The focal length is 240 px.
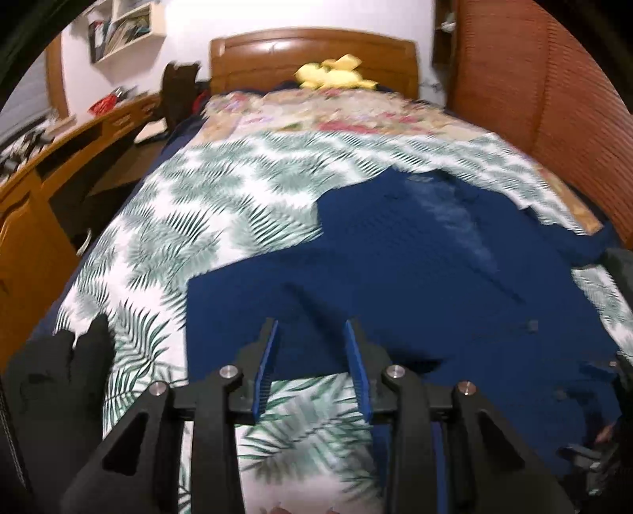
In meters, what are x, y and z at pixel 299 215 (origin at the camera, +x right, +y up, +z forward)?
(-0.023, 0.073, 0.359)

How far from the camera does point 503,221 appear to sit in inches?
13.80

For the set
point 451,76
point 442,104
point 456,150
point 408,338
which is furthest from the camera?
point 442,104

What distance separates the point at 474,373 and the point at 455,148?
0.736m

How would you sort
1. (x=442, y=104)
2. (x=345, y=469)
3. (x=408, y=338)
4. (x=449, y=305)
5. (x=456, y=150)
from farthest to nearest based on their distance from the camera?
1. (x=442, y=104)
2. (x=456, y=150)
3. (x=449, y=305)
4. (x=408, y=338)
5. (x=345, y=469)

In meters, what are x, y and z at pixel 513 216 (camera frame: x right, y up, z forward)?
(0.396, 0.096, 0.357)

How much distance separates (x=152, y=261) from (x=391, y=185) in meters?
0.415

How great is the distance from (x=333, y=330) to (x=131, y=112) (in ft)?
5.352

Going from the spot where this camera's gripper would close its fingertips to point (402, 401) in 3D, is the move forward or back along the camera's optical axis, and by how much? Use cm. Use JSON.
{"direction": "back", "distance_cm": 7.1}

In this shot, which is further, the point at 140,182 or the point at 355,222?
the point at 140,182

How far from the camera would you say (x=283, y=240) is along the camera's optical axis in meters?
0.318

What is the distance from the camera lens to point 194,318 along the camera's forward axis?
0.754 ft

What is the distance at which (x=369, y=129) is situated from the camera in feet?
2.466

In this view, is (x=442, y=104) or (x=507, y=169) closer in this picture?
(x=507, y=169)

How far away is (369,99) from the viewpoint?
43.14 inches

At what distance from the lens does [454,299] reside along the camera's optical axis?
0.784ft

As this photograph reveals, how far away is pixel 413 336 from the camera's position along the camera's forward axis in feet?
0.681

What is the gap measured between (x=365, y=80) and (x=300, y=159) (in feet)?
4.374

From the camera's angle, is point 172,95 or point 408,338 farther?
point 172,95

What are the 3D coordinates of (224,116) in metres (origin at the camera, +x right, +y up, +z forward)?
(-0.428, 0.702, 0.941)

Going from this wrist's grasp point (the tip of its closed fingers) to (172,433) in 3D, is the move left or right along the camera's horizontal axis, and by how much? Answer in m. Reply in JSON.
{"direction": "left", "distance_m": 0.042}

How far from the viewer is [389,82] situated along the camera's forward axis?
4.307ft

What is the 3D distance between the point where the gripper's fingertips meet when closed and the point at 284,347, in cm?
9.3

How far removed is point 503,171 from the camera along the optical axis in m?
0.541

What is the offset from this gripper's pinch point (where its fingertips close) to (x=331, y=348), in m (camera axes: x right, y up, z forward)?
(0.016, -0.042, 0.081)

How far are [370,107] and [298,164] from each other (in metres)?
0.890

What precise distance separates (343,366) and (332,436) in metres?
0.065
